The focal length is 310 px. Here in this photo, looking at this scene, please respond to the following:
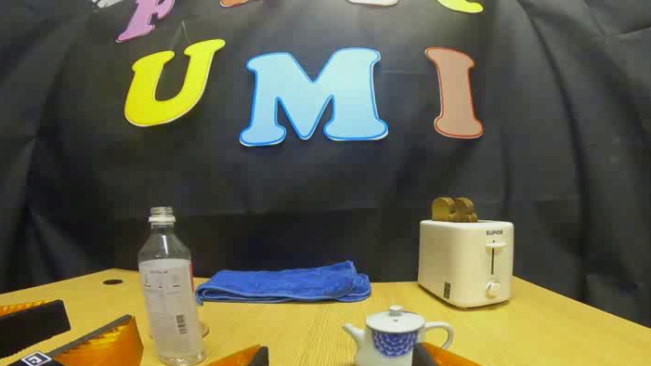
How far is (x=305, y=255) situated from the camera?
647 mm

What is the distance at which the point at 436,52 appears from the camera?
715 millimetres

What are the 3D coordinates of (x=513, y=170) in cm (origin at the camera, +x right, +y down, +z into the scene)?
(48.6, -5.3, 66.8)

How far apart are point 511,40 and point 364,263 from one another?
905 millimetres

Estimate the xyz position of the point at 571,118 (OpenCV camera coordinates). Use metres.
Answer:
(0.668, -0.236, 0.598)

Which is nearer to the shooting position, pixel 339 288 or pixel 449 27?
pixel 339 288

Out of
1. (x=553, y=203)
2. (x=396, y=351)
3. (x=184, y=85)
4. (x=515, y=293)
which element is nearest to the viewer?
(x=396, y=351)

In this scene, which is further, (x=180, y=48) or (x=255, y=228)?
(x=180, y=48)

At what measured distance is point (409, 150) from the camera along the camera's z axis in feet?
2.184

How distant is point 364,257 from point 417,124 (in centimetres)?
37.5

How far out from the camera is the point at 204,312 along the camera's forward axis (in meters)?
0.423

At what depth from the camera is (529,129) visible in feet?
2.156

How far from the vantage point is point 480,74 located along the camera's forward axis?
0.710 metres

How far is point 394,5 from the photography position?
745mm

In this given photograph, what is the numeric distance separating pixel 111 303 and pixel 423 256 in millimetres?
643

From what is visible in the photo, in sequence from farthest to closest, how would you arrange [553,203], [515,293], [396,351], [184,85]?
1. [184,85]
2. [553,203]
3. [515,293]
4. [396,351]

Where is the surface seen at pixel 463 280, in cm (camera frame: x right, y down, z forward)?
(22.0, 16.9, 41.1)

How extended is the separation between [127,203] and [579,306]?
1034mm

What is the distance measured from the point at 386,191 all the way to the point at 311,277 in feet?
0.879

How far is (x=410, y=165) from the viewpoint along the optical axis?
2.175 feet

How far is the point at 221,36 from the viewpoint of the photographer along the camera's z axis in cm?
72.7

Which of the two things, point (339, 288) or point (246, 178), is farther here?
point (246, 178)

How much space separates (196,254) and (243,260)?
0.127 metres
